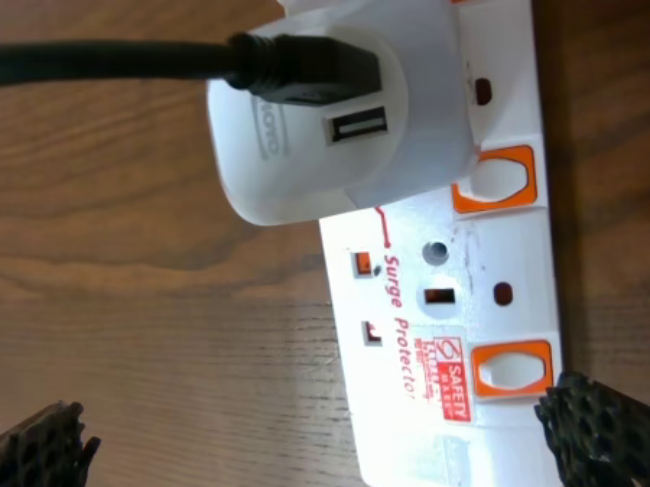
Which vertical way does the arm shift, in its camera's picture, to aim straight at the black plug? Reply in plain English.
Aiming the end effector at the black plug requires, in the camera image, a move up.
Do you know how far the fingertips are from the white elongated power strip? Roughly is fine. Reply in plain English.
Distance from the claw tips to the white elongated power strip is estimated at 7 centimeters.
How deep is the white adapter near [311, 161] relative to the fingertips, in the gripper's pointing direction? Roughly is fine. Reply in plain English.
The along-axis distance from the fingertips to the white adapter near [311, 161] works out to 4 centimeters.
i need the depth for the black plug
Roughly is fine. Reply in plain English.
The image puts the black plug at a depth of 8 centimeters.
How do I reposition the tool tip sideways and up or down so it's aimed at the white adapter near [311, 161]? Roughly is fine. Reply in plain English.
You point straight at the white adapter near [311, 161] after moving 0 centimeters right and 5 centimeters up.
